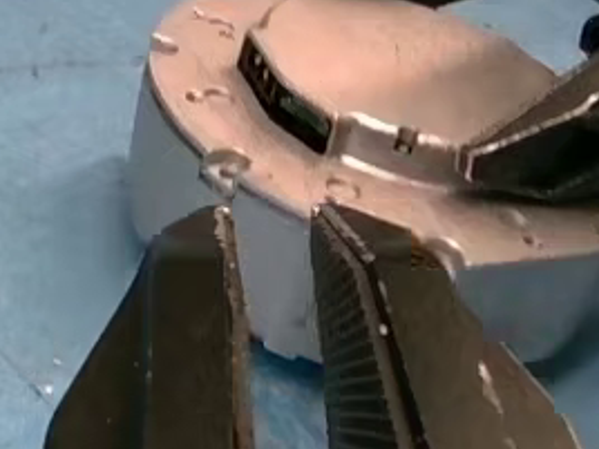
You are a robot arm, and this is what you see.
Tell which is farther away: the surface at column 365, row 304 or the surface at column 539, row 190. the surface at column 539, row 190
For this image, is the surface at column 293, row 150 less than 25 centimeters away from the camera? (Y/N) Y
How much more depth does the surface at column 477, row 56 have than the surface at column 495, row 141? approx. 3.1 centimeters
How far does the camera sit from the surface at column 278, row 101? approx. 14.8 centimeters
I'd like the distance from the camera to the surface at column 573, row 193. approx. 14.9 centimeters
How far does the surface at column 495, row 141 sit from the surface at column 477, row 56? approx. 3.6 centimeters
